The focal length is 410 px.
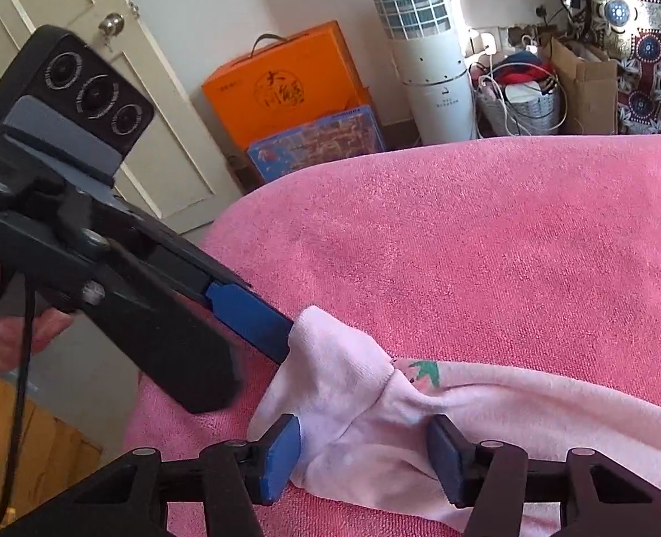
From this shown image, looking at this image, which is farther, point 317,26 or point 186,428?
point 317,26

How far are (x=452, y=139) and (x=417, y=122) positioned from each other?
10.6 centimetres

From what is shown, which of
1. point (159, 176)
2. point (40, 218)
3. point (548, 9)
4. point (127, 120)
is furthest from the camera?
point (159, 176)

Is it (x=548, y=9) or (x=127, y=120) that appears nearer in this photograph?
(x=127, y=120)

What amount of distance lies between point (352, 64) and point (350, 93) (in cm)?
11.6

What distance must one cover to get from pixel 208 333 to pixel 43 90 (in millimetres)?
146

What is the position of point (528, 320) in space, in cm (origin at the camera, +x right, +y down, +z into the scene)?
(9.3, 2.3, 18.1)

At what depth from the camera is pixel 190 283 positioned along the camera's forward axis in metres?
0.199

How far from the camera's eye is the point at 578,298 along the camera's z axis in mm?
177

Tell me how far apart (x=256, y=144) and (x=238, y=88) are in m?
0.194

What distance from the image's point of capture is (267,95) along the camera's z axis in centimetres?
119.9

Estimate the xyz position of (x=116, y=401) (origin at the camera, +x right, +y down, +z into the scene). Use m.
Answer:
(-0.697, 0.400, 1.165)

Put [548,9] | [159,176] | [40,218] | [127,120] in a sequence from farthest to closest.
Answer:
[159,176] > [548,9] > [127,120] > [40,218]

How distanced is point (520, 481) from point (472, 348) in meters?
0.117

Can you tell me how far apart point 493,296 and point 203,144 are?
4.433 ft

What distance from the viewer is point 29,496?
0.633 metres

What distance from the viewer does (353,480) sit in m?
0.133

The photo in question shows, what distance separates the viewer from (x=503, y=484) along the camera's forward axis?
0.226 feet

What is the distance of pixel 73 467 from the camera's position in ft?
2.501

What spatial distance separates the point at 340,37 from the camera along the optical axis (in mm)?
1121

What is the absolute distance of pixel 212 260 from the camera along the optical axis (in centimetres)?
21.2

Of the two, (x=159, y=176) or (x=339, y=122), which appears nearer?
(x=339, y=122)

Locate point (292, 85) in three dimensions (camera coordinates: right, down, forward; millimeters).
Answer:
(-121, -550, 1166)
